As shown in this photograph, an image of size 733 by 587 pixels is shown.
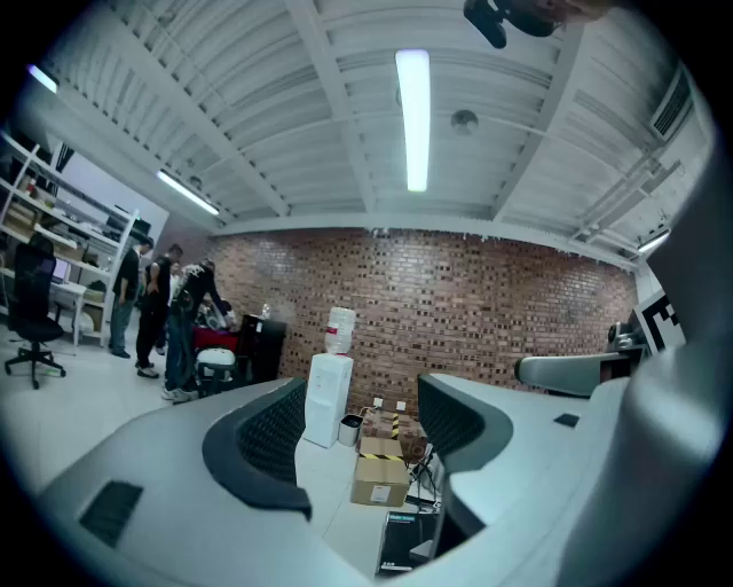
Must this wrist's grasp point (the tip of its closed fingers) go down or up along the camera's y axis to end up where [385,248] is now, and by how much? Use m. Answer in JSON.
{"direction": "up", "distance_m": 0.606}

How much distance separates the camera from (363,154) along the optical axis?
1.596 meters

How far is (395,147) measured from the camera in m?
1.485

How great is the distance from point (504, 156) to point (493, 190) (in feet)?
1.730

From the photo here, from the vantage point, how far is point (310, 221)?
2.502 meters

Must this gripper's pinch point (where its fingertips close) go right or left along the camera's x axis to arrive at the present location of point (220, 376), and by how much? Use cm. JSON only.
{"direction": "left", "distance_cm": 122.6}

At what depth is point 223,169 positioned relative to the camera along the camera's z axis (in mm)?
1809

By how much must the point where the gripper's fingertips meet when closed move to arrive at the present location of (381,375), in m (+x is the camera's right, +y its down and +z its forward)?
(0.184, 0.869, 1.684)

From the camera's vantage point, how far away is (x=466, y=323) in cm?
173.9

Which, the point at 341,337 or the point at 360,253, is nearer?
the point at 341,337

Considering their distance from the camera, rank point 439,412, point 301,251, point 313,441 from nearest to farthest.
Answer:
point 439,412
point 313,441
point 301,251

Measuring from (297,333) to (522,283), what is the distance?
2.900m

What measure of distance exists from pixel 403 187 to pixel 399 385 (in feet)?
7.887

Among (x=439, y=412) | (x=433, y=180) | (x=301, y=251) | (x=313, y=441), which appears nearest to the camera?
(x=439, y=412)

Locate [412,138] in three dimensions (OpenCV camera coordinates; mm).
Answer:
(357, -1136, 1007)

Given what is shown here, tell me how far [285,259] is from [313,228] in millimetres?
618

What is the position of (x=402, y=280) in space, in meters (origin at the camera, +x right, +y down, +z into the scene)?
(0.446, -0.135, 2.001)

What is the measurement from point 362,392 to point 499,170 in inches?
115.85

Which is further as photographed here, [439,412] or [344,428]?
[344,428]

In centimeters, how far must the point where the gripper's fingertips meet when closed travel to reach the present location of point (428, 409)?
4.2

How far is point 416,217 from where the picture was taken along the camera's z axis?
7.113ft

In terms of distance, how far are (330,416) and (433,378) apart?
1657mm

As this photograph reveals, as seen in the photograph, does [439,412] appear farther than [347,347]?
No

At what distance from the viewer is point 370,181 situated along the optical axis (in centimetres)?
198.9

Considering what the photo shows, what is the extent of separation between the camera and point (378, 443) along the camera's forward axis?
116.8 cm

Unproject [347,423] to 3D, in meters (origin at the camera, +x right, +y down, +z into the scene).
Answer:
(-0.172, 1.345, 1.513)

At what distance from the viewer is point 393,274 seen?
204.1cm
